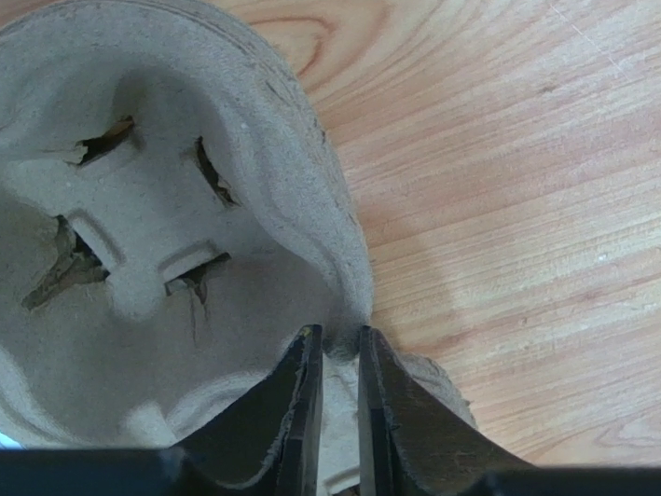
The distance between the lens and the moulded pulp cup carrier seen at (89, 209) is 173mm.
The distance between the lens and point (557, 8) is 178mm.
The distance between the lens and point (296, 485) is 75mm.
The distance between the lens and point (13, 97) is 125mm.
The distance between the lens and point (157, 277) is 183mm.
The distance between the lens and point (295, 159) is 129mm.
